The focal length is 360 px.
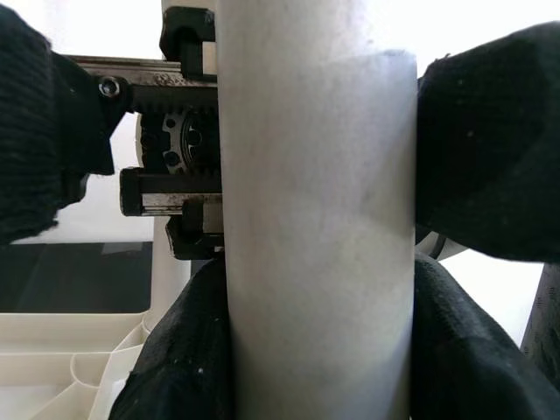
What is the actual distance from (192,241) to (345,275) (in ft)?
0.178

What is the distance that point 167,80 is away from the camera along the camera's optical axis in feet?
0.287

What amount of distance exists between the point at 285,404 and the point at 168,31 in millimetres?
85

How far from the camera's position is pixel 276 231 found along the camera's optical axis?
58 mm

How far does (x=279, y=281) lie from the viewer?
59mm

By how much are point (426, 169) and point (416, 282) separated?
0.023 meters

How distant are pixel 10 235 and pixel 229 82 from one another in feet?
0.131

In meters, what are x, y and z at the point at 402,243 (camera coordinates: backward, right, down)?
(-0.063, 0.021, 0.006)

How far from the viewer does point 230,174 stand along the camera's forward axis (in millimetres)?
63

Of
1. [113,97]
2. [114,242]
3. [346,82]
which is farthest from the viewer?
[114,242]

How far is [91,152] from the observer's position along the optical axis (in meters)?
0.065

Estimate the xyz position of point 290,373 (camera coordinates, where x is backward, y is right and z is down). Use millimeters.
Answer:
(-61, 1, 28)

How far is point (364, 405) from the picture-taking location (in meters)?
0.061

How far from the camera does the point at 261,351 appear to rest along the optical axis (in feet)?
0.204

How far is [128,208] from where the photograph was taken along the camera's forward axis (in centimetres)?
9.5

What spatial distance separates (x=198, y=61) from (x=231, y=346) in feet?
0.213

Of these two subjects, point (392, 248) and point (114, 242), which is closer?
point (392, 248)

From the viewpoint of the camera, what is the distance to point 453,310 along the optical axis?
6.2 centimetres

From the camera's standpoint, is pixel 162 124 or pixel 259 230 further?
pixel 162 124

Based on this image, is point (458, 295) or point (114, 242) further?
point (114, 242)

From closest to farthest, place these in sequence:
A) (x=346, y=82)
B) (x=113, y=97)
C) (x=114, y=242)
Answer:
(x=346, y=82) < (x=113, y=97) < (x=114, y=242)

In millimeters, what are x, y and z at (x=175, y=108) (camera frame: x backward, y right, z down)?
(-91, -28, -26)

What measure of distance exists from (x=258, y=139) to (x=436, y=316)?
44 millimetres
